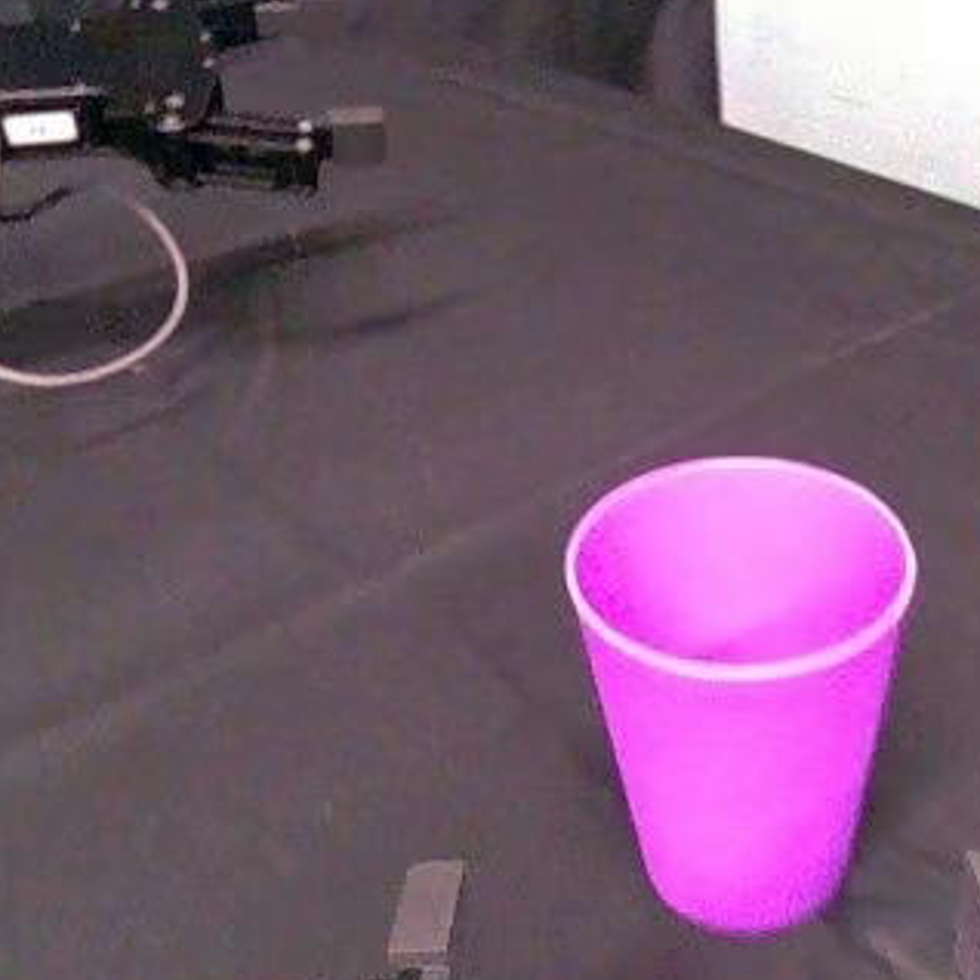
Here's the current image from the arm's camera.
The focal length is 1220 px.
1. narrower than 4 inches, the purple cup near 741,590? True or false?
True.
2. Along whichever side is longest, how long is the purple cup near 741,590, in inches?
3.6 inches.
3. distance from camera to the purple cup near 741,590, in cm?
25.9 centimeters.
